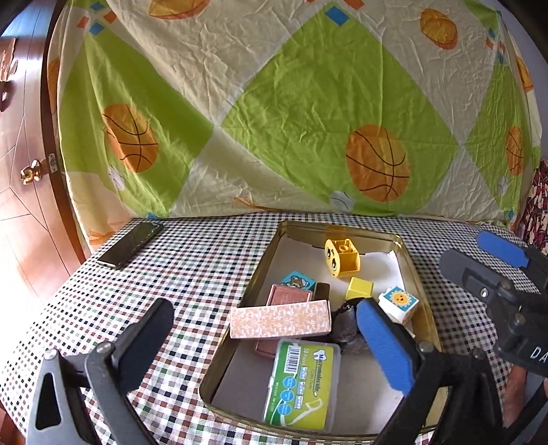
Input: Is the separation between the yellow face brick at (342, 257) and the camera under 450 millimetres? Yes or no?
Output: yes
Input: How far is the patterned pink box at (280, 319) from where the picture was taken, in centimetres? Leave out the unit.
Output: 15.7
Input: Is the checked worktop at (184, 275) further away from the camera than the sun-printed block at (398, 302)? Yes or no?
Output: yes
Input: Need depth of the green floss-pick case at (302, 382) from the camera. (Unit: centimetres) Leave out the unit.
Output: 13.0
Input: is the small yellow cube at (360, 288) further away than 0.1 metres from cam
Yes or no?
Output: yes
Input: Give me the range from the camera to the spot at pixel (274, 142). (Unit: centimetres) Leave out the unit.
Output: 39.5
